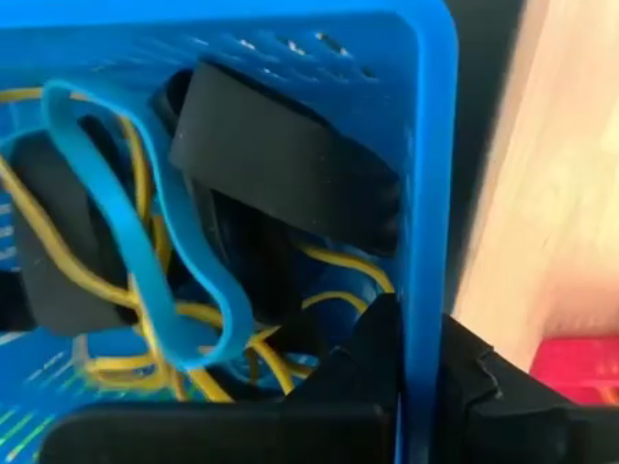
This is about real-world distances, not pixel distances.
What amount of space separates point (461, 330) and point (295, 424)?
0.054m

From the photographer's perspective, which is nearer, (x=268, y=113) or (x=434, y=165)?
(x=434, y=165)

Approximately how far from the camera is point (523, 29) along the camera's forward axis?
0.224 meters

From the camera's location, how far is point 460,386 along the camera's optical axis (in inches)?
2.40

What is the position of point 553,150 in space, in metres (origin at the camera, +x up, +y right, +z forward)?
(0.047, 0.140, 0.241)

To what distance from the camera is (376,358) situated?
0.229ft

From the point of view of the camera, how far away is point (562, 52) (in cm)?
22.1

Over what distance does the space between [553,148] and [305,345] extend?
7.21 inches

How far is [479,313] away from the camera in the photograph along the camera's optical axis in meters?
0.302

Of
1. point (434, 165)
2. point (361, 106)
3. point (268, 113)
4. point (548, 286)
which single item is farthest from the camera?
point (548, 286)

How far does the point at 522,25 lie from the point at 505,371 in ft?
0.727

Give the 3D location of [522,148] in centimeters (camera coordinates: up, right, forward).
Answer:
(4.9, 12.4, 24.8)

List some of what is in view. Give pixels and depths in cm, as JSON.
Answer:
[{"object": "blue basket", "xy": [423, 191], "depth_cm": 6.3}]

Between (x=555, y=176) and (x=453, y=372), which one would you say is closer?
(x=453, y=372)

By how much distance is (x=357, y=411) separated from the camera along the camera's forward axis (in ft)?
0.114

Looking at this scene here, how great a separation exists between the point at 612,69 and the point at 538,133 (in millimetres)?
47

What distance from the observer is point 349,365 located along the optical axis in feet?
0.221

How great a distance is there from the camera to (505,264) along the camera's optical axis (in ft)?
0.918
